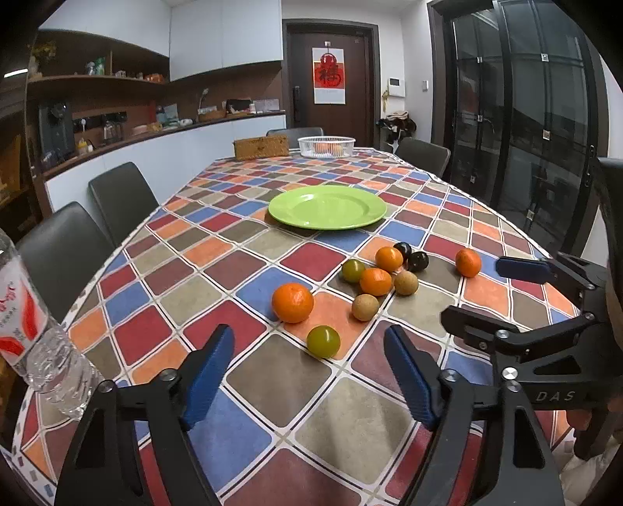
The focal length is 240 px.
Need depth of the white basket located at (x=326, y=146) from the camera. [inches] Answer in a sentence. From the lens, the white basket located at (x=326, y=146) is about 35.0 inches away.
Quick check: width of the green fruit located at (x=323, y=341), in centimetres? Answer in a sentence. The green fruit located at (x=323, y=341) has a width of 3.0 centimetres.
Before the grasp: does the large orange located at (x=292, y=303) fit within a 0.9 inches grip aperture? no
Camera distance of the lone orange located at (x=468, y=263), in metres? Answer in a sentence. The distance from the camera to the lone orange located at (x=468, y=263) is 0.260 metres.
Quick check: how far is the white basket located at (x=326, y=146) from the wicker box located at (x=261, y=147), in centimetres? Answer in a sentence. The estimated distance from the wicker box located at (x=261, y=147) to the white basket located at (x=326, y=146) is 30.8 centimetres.
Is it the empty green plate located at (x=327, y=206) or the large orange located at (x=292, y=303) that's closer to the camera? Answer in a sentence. Comparing how far the empty green plate located at (x=327, y=206) and the large orange located at (x=292, y=303) are from the camera, the nearer is the large orange.
